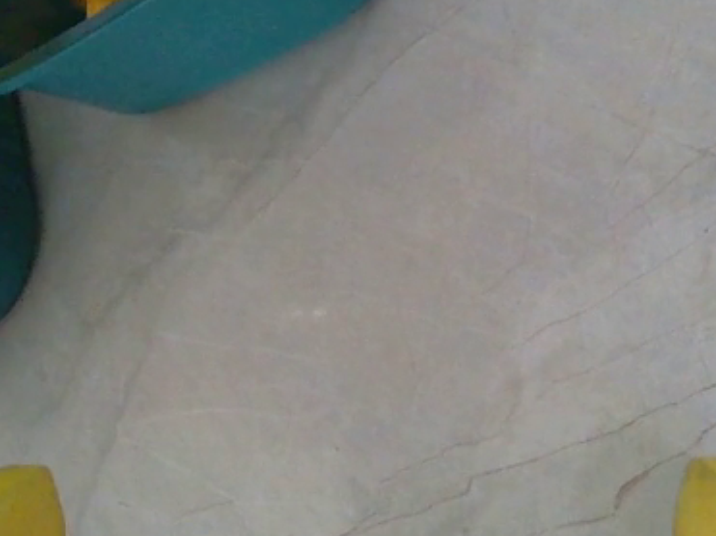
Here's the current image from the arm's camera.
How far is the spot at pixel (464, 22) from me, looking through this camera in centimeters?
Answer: About 20.5 centimetres.
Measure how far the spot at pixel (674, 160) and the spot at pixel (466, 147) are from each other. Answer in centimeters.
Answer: About 5.3 centimetres.
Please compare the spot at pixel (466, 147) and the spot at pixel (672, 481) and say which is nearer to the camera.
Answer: The spot at pixel (672, 481).
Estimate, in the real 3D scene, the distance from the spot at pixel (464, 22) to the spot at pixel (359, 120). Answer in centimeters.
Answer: About 4.1 centimetres.
